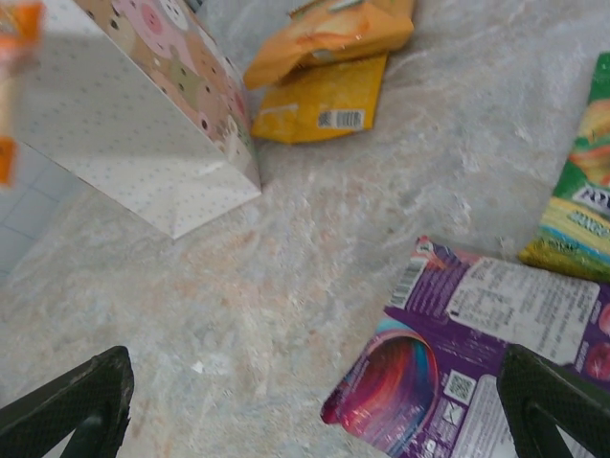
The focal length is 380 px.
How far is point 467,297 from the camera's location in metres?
0.199

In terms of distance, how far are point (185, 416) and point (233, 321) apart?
0.079m

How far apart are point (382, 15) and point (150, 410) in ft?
1.229

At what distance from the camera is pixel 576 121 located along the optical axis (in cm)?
25.0

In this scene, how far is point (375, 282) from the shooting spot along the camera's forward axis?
266mm

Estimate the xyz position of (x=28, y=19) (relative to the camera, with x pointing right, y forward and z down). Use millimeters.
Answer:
(-115, 156, -87)

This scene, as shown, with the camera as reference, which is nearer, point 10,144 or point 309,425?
point 10,144

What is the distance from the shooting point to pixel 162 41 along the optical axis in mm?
285

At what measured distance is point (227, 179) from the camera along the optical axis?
1.122 feet

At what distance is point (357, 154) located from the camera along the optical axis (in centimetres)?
33.1

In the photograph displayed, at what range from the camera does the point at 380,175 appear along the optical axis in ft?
1.010

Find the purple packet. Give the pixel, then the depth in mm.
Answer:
(477, 345), 183 mm

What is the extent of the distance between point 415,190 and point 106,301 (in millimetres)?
339

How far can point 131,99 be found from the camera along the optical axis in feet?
0.854

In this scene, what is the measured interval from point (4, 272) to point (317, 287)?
1.882ft

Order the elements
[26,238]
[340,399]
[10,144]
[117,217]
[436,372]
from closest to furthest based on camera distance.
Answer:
[10,144], [436,372], [340,399], [117,217], [26,238]

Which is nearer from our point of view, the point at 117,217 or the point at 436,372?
the point at 436,372

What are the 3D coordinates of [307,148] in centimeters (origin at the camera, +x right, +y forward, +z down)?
(0.3, 36.7, -7.9)

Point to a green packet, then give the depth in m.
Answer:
[582,200], 0.200 m
